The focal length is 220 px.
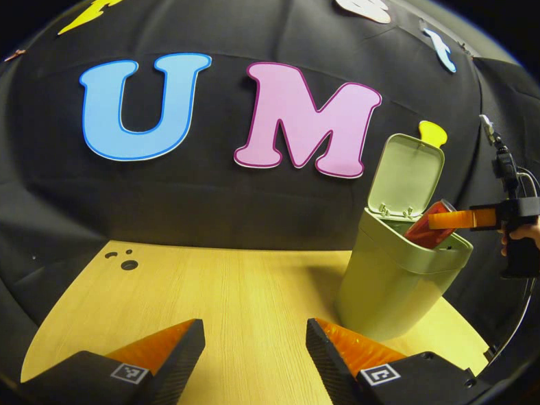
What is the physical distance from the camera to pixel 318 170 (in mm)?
562

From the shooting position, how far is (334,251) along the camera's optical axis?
2.534ft

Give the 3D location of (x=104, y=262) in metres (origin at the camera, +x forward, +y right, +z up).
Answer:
(0.502, -0.499, -0.190)

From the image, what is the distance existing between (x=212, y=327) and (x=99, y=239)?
0.53m

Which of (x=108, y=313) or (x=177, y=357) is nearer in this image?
(x=177, y=357)

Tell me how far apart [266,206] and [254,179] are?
0.318 feet

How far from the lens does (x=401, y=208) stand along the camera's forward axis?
1.462 feet

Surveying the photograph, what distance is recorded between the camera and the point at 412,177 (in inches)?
16.53

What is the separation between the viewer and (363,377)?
0.06 metres

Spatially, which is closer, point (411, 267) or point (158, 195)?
point (411, 267)

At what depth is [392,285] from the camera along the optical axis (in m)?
0.30

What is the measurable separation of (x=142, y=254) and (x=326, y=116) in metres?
0.69

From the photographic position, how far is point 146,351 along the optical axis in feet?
0.25

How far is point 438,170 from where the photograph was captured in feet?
1.38

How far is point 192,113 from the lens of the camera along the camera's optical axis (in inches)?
17.46

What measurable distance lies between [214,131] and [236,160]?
0.10 m

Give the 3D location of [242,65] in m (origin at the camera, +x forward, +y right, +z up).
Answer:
(0.409, -0.055, 0.360)

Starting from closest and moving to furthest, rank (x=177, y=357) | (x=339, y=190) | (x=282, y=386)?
(x=177, y=357) → (x=282, y=386) → (x=339, y=190)

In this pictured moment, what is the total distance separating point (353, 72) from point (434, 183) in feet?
1.24

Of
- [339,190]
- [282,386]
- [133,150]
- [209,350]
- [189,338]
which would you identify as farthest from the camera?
[339,190]

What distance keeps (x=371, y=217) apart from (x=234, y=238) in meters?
0.41

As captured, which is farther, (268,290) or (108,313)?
(268,290)

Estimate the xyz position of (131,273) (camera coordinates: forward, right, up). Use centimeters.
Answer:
(48.9, -38.1, -21.2)
